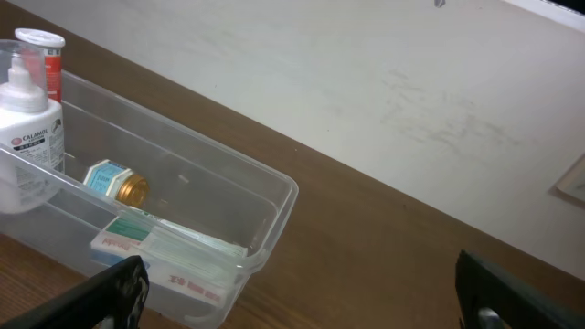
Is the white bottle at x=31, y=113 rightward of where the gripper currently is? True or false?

False

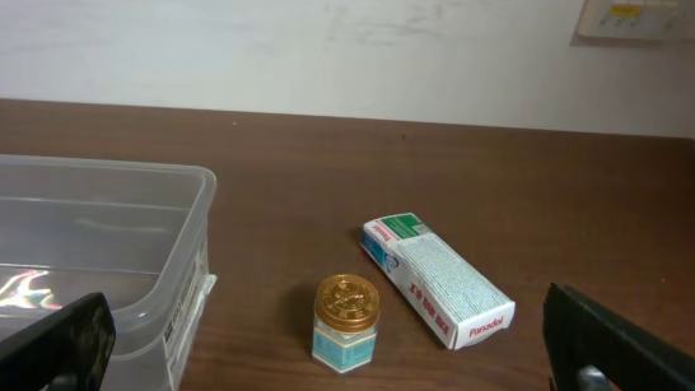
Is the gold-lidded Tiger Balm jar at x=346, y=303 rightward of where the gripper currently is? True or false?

True

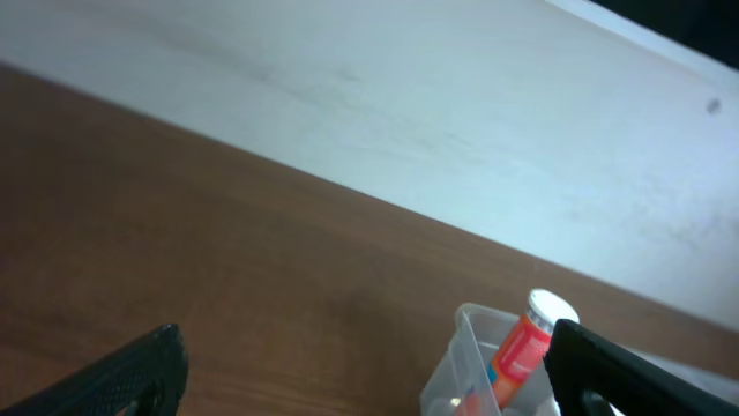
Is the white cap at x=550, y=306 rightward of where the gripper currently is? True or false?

True

